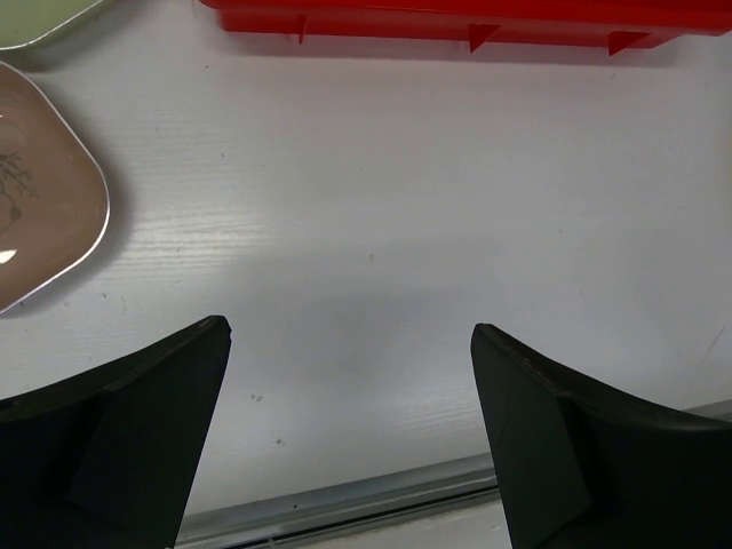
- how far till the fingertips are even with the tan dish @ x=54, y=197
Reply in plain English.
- The remaining forward travel before the fingers are even with the tan dish @ x=54, y=197 is 6.0 in.
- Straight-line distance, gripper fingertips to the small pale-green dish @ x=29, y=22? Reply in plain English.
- Measured at the fingertips, my distance to the small pale-green dish @ x=29, y=22 is 12.7 in.
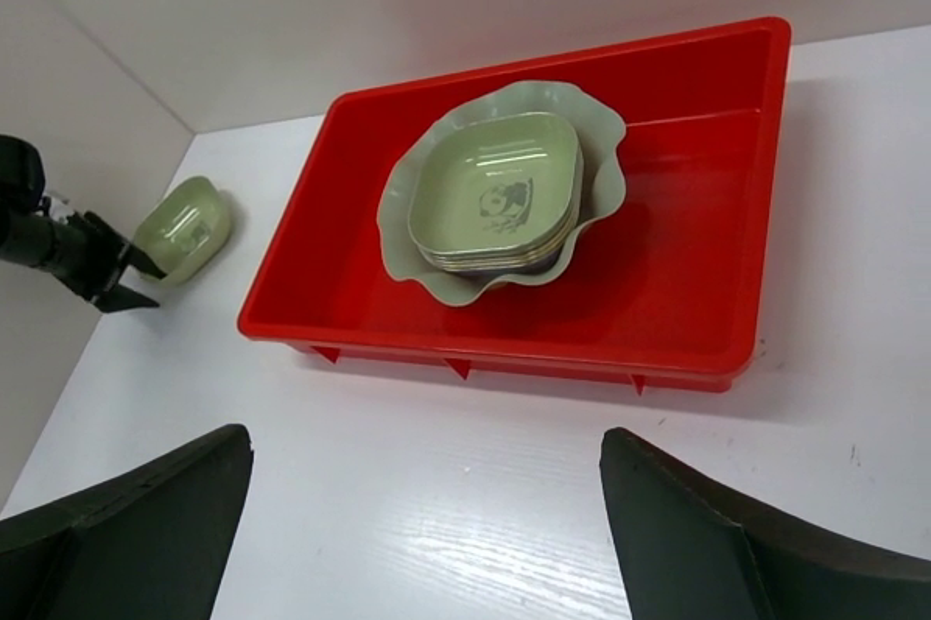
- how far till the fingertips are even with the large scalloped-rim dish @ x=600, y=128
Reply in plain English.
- The remaining forward travel before the fingers are even with the large scalloped-rim dish is 15.0 in.
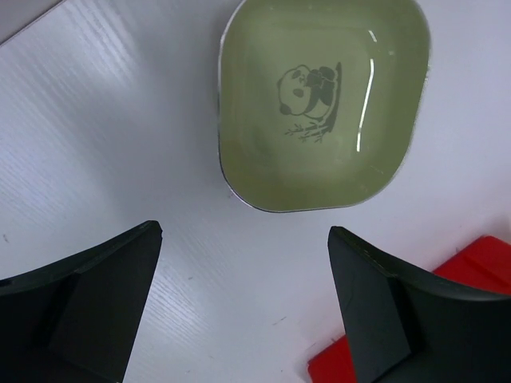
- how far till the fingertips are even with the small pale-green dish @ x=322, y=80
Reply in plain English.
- The remaining forward travel before the fingers are even with the small pale-green dish is 4.8 in.
